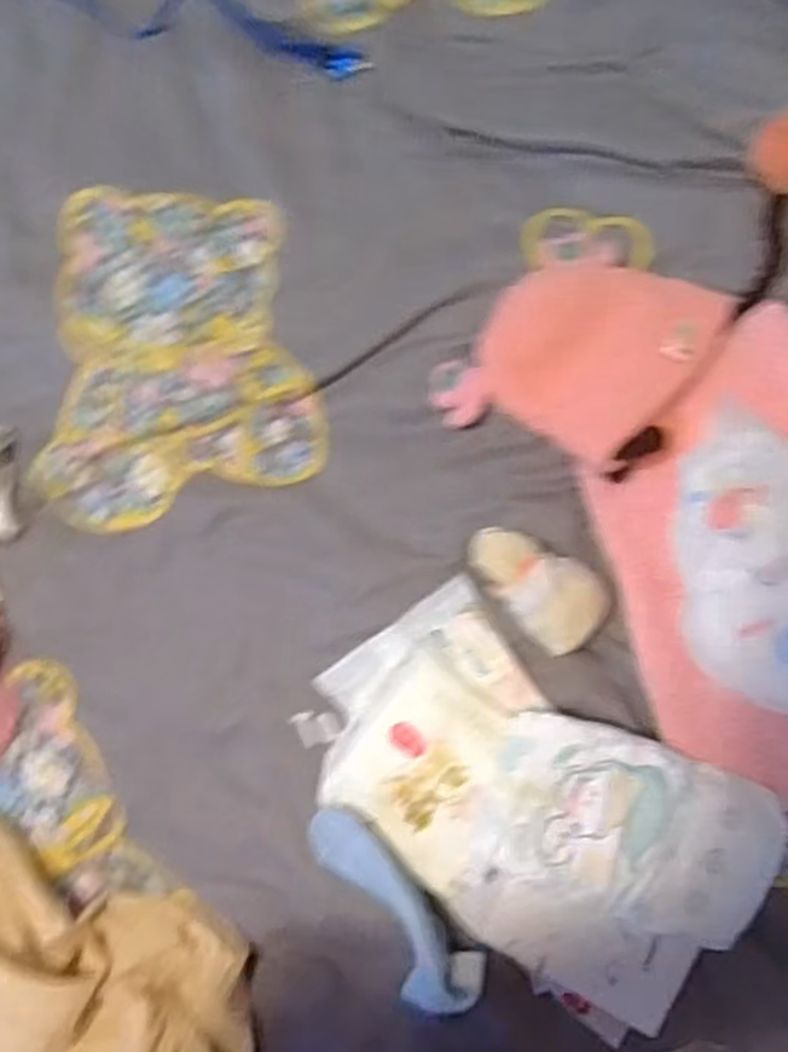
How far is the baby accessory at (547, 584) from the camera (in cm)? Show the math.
Edge pixels: (479, 529), (590, 640)
Real size parallel to the image plane ≈ 11.0 cm
Size in pixels = sqrt((590 - 479)^2 + (640 - 529)^2) = 157 px
Focal length ≈ 860 px
Depth = focal length * real size / size in pixels = 860 * 11.0 / 157 = 60.3 cm
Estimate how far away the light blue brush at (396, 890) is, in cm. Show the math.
Edge pixels: (310, 820), (473, 1006)
Real size parallel to the image plane ≈ 16.7 cm
Size in pixels = sqrt((473 - 310)^2 + (1006 - 820)^2) = 247 px
Depth = focal length * real size / size in pixels = 860 * 16.7 / 247 = 58.1 cm
